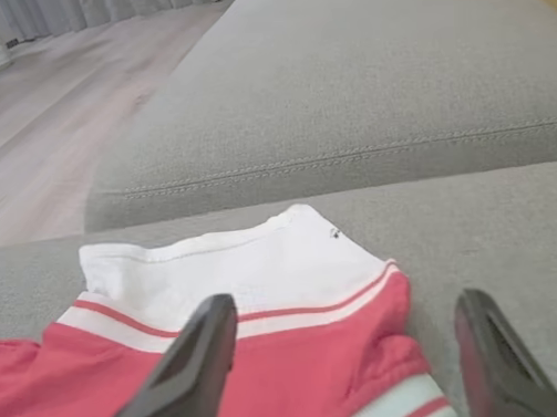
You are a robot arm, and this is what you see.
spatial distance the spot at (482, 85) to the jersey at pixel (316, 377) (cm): 39.1
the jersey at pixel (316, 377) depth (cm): 18.7
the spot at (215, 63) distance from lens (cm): 73.1
